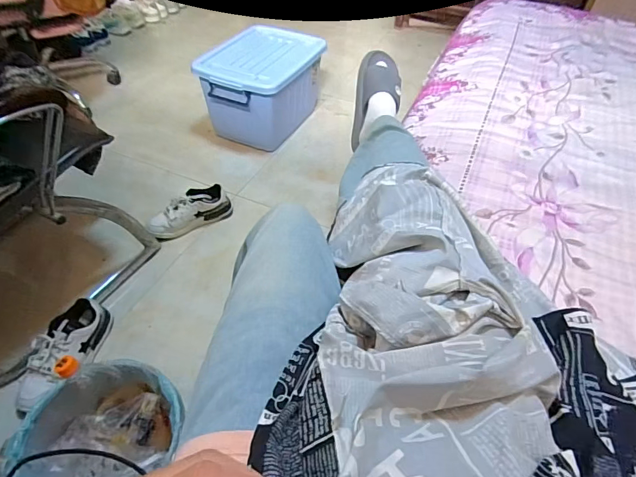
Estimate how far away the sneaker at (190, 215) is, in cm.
130.2
